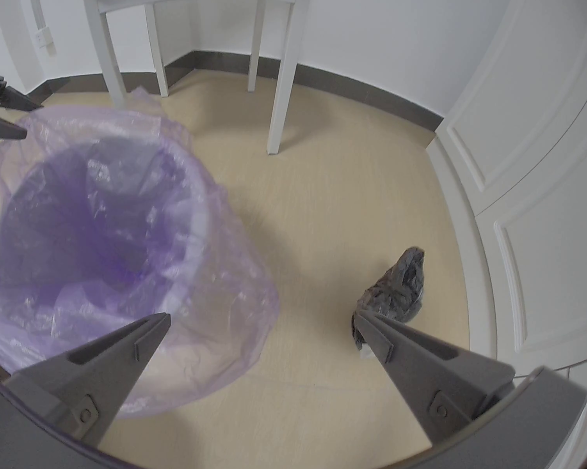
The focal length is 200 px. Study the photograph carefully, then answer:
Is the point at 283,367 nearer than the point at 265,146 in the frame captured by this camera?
Yes

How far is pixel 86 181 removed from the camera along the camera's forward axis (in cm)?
14.0

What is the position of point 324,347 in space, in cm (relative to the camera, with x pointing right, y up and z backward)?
(5.8, -19.5, -33.0)

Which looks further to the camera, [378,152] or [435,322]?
[378,152]

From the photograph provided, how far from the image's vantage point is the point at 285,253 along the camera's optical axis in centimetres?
39.1

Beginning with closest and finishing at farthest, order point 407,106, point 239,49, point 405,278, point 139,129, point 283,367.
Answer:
point 139,129, point 405,278, point 283,367, point 239,49, point 407,106

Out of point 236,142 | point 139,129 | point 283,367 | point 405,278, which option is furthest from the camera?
point 236,142

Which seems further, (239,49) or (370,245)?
(239,49)

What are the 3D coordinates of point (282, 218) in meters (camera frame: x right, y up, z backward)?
(-0.023, 0.033, -0.423)

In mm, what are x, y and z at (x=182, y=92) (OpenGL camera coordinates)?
(-397, 527, -567)

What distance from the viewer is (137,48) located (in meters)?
0.374

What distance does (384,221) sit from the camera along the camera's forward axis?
49.0 centimetres

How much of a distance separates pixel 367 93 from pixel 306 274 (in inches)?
32.57

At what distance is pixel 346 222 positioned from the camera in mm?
459

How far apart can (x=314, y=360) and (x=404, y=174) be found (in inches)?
23.19

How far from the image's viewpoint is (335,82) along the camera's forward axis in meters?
0.717

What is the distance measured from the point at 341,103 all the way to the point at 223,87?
482 millimetres

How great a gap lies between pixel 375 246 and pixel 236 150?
0.415 m

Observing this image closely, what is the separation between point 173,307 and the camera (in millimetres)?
99

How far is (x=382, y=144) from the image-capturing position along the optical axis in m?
0.658

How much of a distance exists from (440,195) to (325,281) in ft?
1.754

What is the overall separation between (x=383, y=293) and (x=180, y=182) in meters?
0.284

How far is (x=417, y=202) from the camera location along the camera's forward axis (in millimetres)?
558
